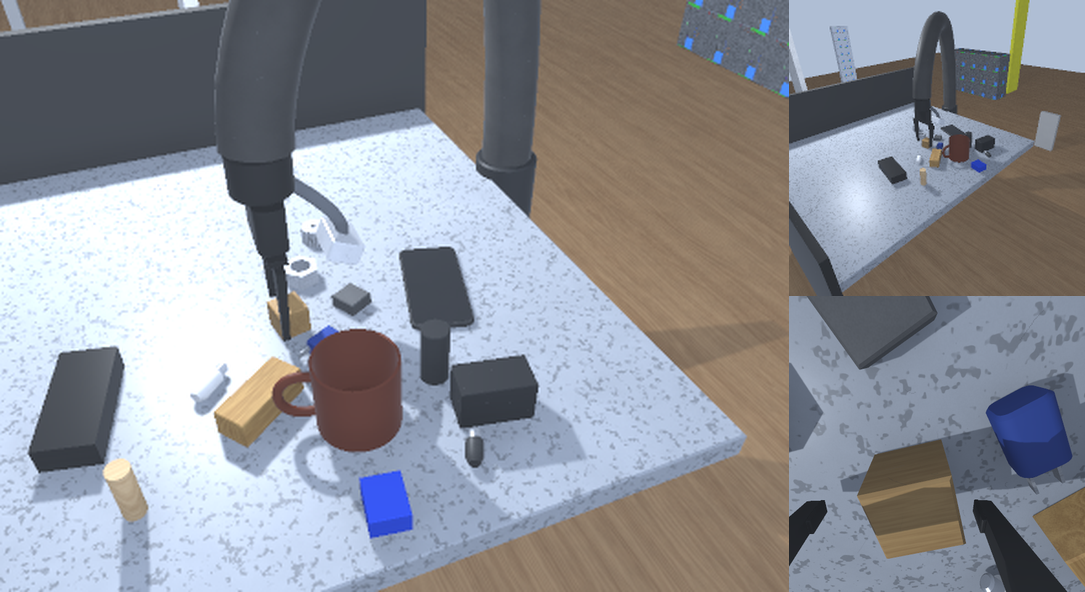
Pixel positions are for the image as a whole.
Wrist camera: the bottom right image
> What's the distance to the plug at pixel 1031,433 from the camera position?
3.0 inches.
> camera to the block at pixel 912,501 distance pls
2.7 inches.
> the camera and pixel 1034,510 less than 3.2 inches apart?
No.
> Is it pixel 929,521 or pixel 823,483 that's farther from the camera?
Pixel 823,483.
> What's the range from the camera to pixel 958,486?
4.3 inches.
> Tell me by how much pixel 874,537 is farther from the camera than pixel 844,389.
1.5 inches.
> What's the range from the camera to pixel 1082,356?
3.5 inches.
